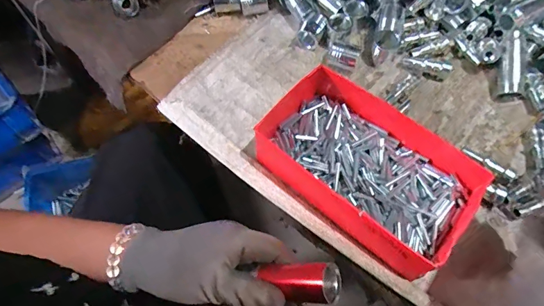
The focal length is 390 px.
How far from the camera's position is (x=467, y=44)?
44.2 cm

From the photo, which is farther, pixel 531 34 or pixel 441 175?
pixel 531 34

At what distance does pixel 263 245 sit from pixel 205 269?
5.0 centimetres

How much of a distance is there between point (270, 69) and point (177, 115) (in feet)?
0.396

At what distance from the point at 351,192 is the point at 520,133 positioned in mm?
203

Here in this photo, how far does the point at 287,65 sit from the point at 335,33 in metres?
0.066

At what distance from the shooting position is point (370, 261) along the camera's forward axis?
1.118 feet

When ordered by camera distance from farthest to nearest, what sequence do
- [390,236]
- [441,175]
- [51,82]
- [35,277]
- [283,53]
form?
[51,82] > [283,53] > [441,175] > [390,236] > [35,277]

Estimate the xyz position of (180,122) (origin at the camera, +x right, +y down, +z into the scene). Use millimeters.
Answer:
(-97, -33, 413)

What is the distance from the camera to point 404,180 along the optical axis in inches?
14.22

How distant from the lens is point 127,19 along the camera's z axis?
1.578ft

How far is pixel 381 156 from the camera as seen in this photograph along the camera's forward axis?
376 millimetres

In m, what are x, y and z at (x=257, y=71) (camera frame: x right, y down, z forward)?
(-0.017, -0.094, 0.450)

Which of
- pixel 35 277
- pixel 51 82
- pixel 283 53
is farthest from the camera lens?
pixel 51 82

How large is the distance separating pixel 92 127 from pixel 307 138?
30.40 inches

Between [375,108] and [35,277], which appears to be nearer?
[35,277]

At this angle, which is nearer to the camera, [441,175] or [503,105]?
[441,175]

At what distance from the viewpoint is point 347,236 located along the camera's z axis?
355mm

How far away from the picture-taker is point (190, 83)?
438 mm

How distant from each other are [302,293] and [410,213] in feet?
0.416

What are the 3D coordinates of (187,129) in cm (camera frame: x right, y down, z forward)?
(-9.0, -2.5, 41.0)

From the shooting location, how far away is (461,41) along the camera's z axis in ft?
1.453

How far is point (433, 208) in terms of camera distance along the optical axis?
35.0cm
